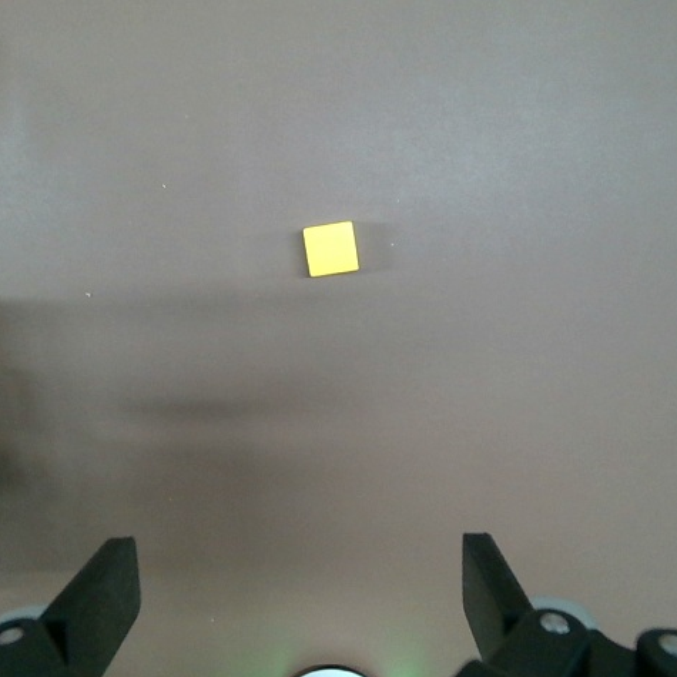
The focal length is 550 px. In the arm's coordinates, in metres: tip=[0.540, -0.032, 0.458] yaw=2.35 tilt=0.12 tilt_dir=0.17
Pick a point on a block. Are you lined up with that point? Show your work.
Block: pixel (332, 248)
Spot straight below the gripper: (350, 309)
Error right in the image ≈ -0.017 m
Error up in the image ≈ 0.068 m
Image right, in the arm's axes = (cos(yaw), sin(yaw)) = (cos(2.35), sin(2.35)) = (-0.703, 0.711)
Image up, in the arm's axes = (-sin(yaw), cos(yaw)) = (-0.711, -0.703)
Move = error right × image right + error up × image up = -0.017 × (-0.703, 0.711) + 0.068 × (-0.711, -0.703) = (-0.036, -0.060) m
Target = tip + move = (0.540, -0.032) + (-0.036, -0.060) = (0.504, -0.092) m
Length of the move = √((-0.036)² + (-0.060)²) = 0.070 m
Lined up (within 0.02 m)? 0.070 ≥ 0.02, so no
